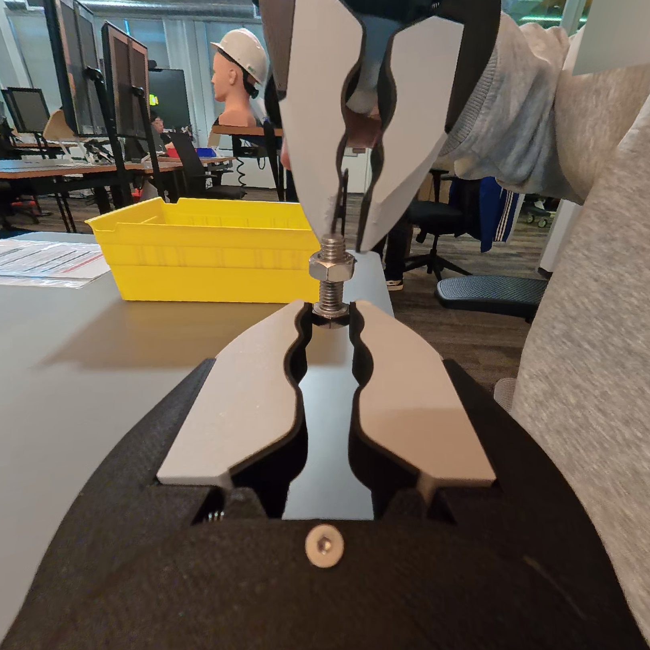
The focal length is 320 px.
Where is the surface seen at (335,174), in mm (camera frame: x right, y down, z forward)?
(4, -58, 125)

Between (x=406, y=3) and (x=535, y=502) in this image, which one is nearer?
(x=535, y=502)

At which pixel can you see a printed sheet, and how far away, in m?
(25,262), 0.547 m

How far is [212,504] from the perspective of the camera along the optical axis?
6.2cm

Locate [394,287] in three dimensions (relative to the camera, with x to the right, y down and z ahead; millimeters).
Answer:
(534, -285, 2442)

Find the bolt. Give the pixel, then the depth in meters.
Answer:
[330, 291], 0.129 meters

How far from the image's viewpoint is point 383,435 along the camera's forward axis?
0.234 feet

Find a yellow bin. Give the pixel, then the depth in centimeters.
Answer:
(204, 258), 39.7 centimeters

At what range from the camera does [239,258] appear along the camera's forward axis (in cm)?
39.8

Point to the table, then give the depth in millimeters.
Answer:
[29,358], 316 millimeters

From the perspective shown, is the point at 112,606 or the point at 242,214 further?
the point at 242,214

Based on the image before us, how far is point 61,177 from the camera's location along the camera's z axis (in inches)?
81.26

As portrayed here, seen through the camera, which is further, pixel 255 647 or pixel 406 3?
pixel 406 3

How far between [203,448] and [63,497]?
0.197 meters

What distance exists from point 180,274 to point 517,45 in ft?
1.332

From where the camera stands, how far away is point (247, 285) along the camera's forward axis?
42.1cm

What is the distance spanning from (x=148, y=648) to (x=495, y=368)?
1797 mm

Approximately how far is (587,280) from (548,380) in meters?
0.073

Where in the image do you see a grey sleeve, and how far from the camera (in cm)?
[508, 108], 28.4 cm

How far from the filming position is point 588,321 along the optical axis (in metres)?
0.211

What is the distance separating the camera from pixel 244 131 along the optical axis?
5.078 ft

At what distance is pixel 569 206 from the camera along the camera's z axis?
2.521 meters
